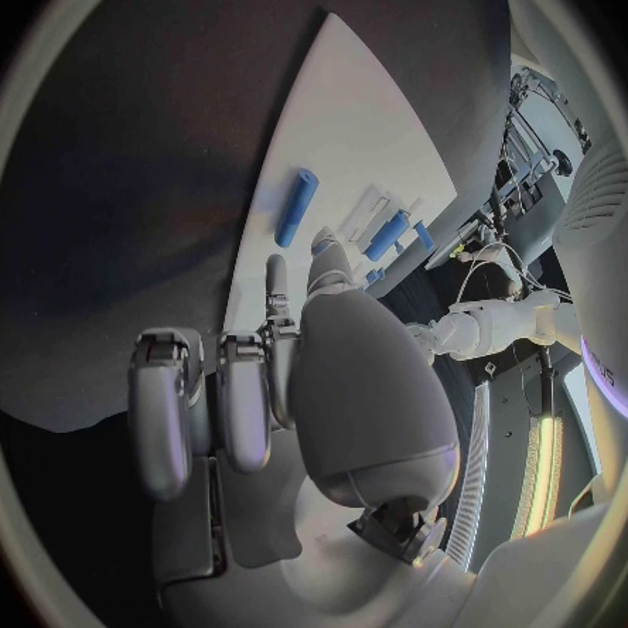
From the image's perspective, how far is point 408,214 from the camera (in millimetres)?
195

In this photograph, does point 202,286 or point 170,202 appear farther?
point 202,286

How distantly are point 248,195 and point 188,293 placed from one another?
0.088 m

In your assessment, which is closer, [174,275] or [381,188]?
[174,275]

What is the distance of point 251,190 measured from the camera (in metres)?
0.107

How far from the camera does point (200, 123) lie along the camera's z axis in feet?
0.197

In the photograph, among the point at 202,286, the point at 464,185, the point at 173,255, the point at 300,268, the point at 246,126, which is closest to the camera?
the point at 246,126

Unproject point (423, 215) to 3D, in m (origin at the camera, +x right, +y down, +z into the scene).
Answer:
(0.183, -0.131, 0.272)

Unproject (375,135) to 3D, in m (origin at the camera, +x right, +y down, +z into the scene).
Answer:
(0.044, -0.103, 0.110)

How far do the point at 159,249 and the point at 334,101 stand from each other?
0.127m

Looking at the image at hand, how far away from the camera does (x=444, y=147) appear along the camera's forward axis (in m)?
0.153

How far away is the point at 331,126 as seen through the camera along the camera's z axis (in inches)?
3.65

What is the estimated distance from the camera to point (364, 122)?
0.322 feet

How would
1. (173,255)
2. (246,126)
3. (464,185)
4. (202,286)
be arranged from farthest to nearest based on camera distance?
1. (464,185)
2. (202,286)
3. (173,255)
4. (246,126)

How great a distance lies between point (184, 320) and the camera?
0.170 m

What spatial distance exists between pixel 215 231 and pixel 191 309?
0.083 m

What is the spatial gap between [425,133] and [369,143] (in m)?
0.067

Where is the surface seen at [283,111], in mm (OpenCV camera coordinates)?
(-15, -82, 75)

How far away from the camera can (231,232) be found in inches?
4.92

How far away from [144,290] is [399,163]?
0.231 metres

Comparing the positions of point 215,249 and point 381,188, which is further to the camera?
point 381,188

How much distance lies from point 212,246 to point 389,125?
0.148 meters

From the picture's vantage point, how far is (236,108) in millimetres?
64
